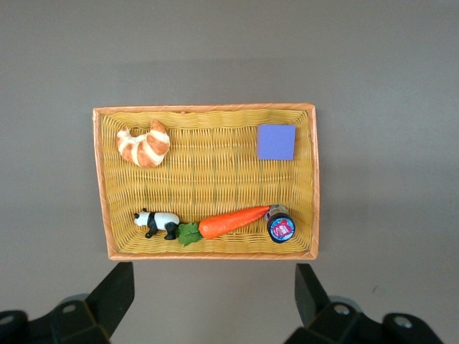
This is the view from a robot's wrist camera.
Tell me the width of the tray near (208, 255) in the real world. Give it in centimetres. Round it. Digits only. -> 28
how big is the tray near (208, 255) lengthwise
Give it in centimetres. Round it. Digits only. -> 40
